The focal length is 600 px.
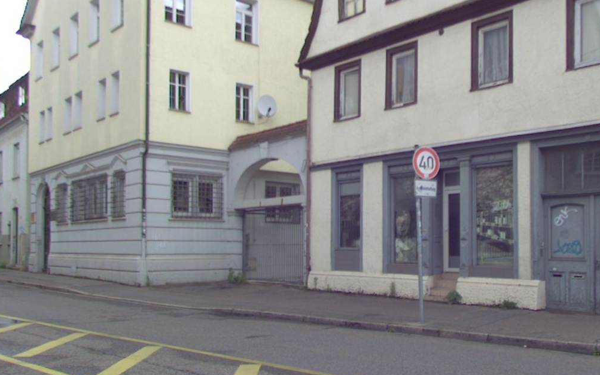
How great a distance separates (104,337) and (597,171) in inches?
456

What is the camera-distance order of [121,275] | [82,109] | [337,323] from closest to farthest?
[337,323], [121,275], [82,109]

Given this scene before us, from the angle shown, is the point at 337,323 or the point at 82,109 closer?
the point at 337,323

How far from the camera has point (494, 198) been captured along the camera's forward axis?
13.2 metres

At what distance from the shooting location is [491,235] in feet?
43.2

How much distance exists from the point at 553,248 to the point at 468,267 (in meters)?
2.00

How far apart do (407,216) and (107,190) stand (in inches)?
482

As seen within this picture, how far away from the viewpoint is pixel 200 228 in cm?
2058

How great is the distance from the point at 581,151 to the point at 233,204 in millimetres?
12323

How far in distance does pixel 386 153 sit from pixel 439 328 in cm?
632

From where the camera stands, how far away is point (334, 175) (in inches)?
670

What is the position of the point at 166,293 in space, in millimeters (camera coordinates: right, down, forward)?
(-3882, 3039, 17594)

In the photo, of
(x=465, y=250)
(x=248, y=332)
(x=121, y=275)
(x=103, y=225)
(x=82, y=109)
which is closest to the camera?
(x=248, y=332)

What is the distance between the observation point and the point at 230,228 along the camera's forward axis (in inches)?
833

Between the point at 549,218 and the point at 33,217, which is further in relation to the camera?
the point at 33,217

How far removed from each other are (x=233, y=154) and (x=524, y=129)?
11258mm

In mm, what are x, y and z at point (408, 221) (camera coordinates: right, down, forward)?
(2771, 852, 15056)

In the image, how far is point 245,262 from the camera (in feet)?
69.6

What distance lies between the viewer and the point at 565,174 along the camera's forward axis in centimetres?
1197

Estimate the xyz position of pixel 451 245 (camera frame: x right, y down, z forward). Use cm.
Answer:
(376, 140, 1453)

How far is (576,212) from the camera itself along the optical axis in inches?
461

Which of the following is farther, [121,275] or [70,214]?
[70,214]

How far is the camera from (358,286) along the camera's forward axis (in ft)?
51.6
